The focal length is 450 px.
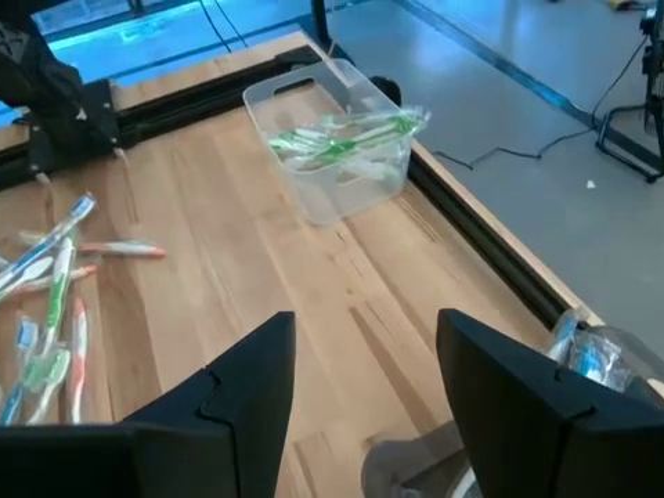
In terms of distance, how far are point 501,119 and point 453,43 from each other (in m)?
0.767

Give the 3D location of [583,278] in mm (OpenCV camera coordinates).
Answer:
(781, 93, 1383)

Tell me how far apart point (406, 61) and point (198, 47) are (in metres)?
1.367

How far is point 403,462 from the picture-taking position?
1.005ft

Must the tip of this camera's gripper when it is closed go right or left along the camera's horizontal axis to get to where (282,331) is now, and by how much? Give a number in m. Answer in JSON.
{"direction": "left", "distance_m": 0.020}

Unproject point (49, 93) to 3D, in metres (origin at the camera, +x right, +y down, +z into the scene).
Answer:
(-0.353, -0.194, 0.549)

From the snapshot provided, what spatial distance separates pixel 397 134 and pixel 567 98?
75.01 inches

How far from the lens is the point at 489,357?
0.254 ft

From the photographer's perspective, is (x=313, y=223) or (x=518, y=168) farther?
(x=518, y=168)

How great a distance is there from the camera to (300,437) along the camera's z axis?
342 mm

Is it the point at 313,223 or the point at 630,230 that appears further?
the point at 630,230

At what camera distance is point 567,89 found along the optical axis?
6.677ft

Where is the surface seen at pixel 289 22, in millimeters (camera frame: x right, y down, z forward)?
(-277, -1482, 2909)

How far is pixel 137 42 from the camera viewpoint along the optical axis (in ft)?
9.976

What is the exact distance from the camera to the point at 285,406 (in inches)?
3.55

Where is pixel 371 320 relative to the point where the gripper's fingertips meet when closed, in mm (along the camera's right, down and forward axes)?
(25, 46, 294)

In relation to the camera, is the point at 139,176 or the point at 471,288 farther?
the point at 139,176

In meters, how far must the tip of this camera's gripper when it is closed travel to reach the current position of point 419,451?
0.243

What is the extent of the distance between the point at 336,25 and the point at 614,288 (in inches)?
88.70

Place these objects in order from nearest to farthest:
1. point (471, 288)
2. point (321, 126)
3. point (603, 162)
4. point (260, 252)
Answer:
point (471, 288), point (260, 252), point (321, 126), point (603, 162)

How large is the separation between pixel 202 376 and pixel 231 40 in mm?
3176

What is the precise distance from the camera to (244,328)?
1.359ft

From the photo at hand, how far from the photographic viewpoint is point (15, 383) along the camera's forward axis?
398 millimetres

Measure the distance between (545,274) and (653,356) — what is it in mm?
126

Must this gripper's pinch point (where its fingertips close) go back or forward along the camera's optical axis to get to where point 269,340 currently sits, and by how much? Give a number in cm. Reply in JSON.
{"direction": "back", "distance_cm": 2.4}

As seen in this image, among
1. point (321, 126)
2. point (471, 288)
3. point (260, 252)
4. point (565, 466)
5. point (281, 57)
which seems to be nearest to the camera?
point (565, 466)

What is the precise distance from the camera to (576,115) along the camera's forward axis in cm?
190.4
